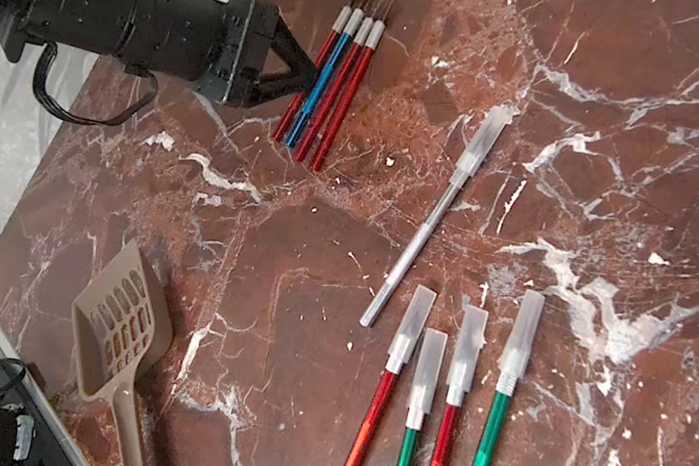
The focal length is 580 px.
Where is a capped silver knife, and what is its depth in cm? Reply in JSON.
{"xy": [440, 214], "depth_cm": 34.4}
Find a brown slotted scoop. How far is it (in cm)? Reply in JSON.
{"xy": [123, 336], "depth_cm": 47.0}
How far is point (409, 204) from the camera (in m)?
0.36
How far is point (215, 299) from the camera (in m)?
0.43
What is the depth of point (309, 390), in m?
0.36
